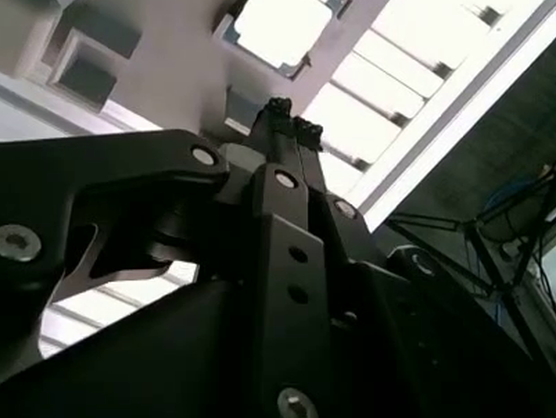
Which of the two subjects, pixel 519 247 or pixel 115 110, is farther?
pixel 519 247

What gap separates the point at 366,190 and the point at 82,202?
31.4cm

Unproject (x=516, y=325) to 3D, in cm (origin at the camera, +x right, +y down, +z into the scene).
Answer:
(45.5, 22.2, 109.6)

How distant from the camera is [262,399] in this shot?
6.4 cm

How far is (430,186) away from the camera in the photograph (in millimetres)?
1428

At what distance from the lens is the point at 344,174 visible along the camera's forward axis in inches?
14.99

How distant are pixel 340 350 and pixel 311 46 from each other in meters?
0.245

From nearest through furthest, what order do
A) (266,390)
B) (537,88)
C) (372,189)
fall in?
(266,390) → (372,189) → (537,88)

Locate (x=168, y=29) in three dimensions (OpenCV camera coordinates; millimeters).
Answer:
(-63, -103, 310)

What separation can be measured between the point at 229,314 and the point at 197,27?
25.8 centimetres

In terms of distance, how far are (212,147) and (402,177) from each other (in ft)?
0.928

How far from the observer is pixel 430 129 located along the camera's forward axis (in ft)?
1.194

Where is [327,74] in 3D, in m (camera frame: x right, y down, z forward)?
(0.030, -0.081, 0.331)

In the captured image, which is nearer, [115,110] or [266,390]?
[266,390]

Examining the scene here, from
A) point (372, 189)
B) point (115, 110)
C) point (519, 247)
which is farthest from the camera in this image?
point (519, 247)

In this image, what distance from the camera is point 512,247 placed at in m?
1.458

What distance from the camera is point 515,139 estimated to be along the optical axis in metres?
1.359

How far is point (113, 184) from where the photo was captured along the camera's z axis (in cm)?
9.3

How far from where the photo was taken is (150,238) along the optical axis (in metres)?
0.112

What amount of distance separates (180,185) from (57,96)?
0.886 ft

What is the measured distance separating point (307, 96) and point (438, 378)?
27.3 centimetres

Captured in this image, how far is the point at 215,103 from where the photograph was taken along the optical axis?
33.9 centimetres
